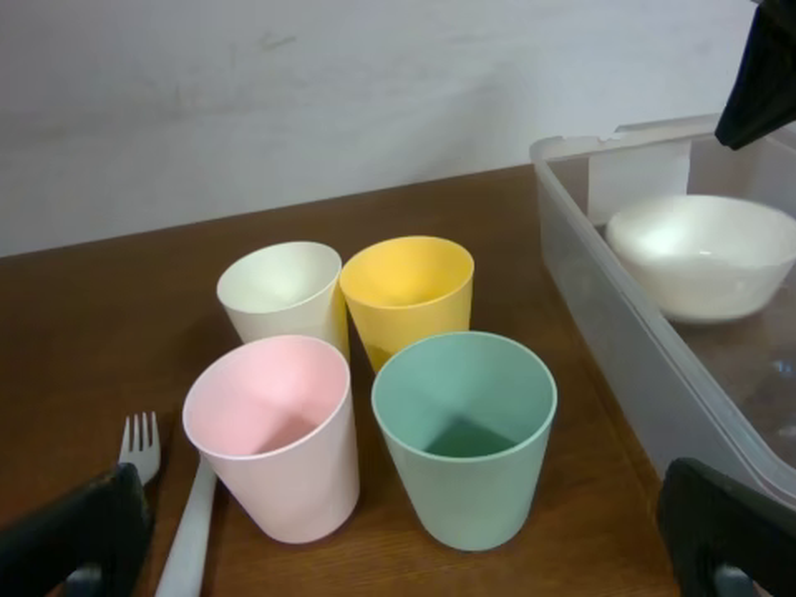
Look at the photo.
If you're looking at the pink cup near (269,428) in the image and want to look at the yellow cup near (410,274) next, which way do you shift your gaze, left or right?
right
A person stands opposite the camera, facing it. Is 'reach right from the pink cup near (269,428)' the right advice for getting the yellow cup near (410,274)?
no
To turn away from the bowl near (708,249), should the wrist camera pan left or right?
left
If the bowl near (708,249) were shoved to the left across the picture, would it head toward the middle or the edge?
the middle
